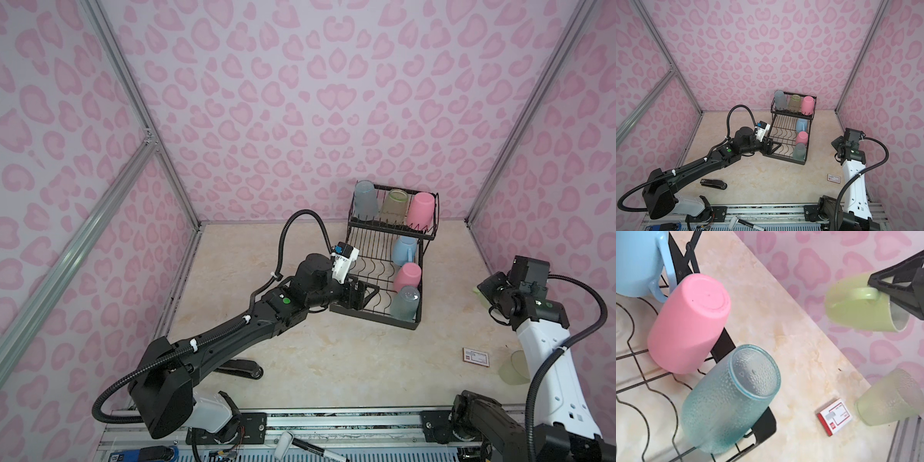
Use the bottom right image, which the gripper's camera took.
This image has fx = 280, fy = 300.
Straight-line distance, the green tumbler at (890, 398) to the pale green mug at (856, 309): 19 cm.
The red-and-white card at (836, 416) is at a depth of 49 cm.
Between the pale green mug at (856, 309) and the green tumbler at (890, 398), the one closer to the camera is the pale green mug.
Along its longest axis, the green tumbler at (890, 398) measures 11 cm.
